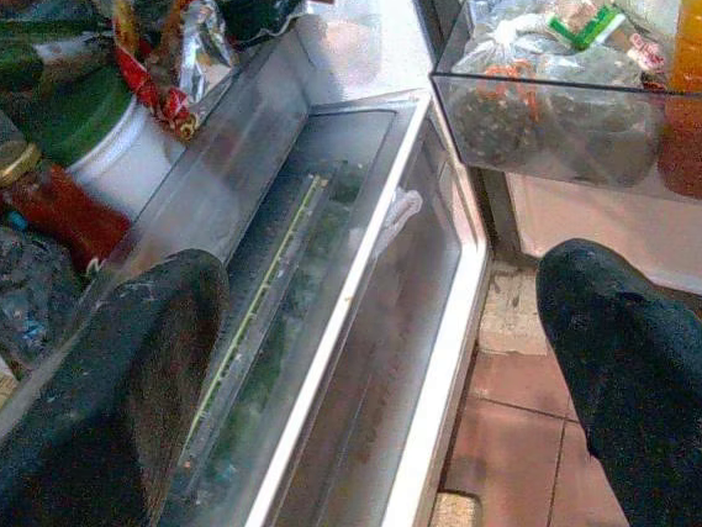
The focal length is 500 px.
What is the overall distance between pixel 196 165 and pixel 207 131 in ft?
0.102

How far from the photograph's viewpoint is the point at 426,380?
62.4 centimetres

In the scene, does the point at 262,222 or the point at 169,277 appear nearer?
the point at 169,277

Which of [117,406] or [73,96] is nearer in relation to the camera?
[117,406]

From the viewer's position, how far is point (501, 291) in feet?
2.381

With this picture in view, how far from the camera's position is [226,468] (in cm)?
36.5

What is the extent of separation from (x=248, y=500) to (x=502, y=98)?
31.5 cm

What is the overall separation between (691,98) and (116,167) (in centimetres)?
36.6

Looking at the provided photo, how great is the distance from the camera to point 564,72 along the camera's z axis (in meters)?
0.299

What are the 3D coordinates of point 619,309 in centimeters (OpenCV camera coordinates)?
(3.8, 0.6, 7.1)

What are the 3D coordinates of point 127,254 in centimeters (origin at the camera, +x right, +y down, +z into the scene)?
(-16.4, -0.6, 36.5)

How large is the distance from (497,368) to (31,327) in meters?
0.581

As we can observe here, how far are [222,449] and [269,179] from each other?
257 millimetres

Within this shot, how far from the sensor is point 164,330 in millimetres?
70

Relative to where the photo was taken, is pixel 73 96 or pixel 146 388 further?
pixel 73 96

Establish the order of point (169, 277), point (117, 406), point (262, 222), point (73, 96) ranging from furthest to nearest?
point (262, 222) > point (73, 96) > point (169, 277) > point (117, 406)

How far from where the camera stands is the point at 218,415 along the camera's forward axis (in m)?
0.391

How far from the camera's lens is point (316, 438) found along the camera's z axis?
38.4 centimetres

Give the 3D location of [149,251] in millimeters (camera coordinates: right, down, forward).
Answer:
(-154, -10, 382)

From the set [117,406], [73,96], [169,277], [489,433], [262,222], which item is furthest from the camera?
[489,433]

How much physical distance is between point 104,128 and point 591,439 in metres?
0.369

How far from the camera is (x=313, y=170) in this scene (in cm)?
51.0

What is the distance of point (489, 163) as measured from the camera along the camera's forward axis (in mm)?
372
